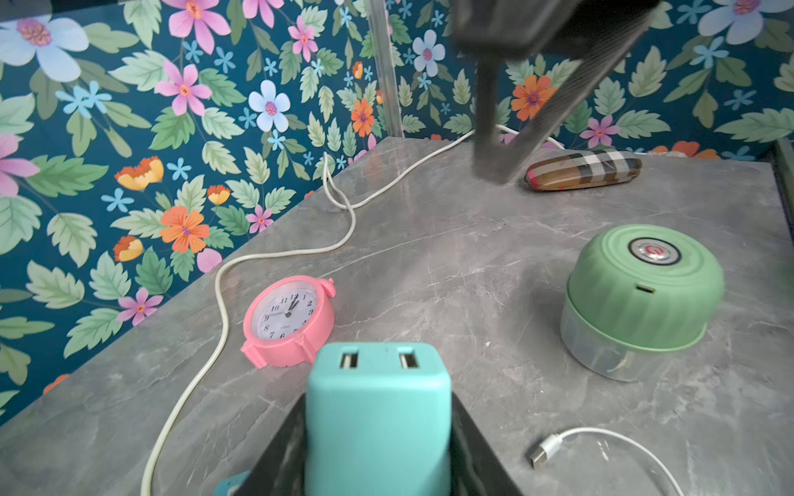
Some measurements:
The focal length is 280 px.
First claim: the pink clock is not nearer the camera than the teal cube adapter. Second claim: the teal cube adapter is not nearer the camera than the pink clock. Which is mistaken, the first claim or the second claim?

the second claim

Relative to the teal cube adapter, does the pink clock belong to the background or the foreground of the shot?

the background

